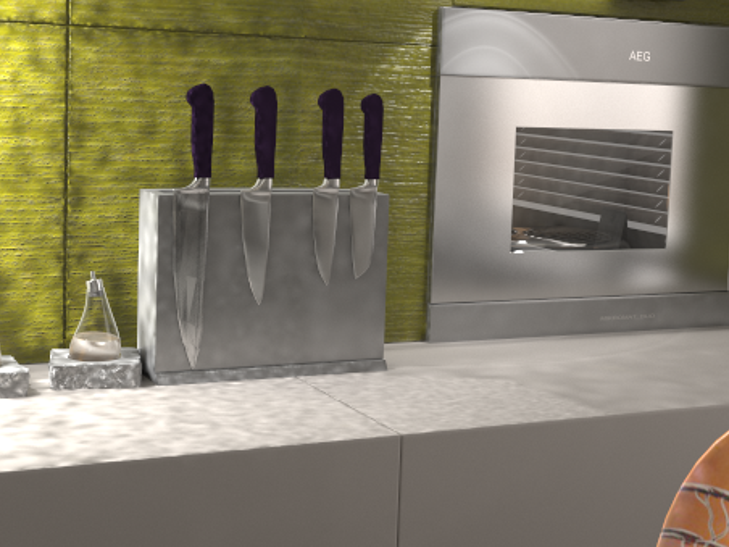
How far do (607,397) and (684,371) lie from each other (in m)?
0.21

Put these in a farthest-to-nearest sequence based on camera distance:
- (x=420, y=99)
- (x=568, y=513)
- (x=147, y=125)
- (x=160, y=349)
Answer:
(x=420, y=99) > (x=147, y=125) > (x=160, y=349) > (x=568, y=513)

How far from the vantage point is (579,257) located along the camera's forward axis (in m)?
2.09

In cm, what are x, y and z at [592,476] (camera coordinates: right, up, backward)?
(26, -23, -161)

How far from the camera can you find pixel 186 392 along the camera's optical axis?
5.47ft

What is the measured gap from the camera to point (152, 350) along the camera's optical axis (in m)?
1.72

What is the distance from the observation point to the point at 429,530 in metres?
1.53

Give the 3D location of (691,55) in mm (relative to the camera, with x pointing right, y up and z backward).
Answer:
(493, 330, -2122)

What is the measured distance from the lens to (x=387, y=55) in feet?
6.35

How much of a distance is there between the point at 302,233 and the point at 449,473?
387 millimetres

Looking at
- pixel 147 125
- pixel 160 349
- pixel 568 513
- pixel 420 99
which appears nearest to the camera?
pixel 568 513

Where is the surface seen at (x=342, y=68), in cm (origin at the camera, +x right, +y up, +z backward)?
(-3, 27, -191)

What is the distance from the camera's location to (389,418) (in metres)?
1.57

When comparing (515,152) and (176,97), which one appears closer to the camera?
(176,97)

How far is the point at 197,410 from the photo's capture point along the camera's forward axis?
1584 mm

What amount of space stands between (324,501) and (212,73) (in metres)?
0.63

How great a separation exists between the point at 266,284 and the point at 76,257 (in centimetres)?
24

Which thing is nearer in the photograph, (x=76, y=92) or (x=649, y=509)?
(x=649, y=509)

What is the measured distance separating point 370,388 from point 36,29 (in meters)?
0.58

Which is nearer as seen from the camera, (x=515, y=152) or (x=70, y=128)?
(x=70, y=128)

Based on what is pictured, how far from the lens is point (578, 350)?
1.98 meters

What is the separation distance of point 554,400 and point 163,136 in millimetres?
593

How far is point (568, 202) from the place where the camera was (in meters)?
2.07
